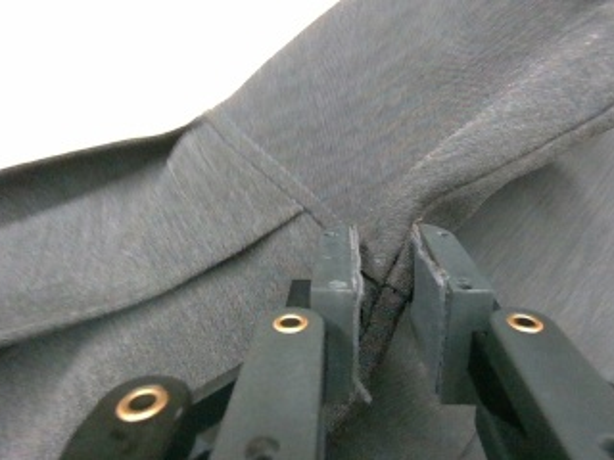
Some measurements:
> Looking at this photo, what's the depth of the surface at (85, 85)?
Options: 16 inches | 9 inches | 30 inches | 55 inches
9 inches
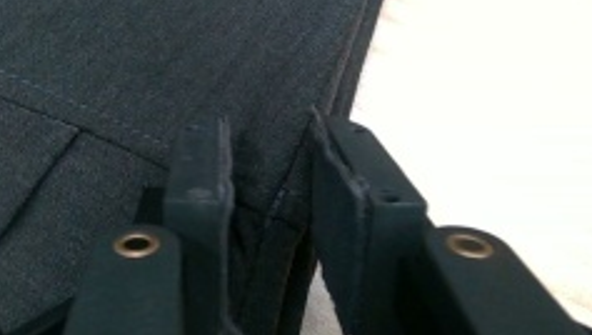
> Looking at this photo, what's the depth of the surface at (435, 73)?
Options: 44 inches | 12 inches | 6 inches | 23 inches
6 inches
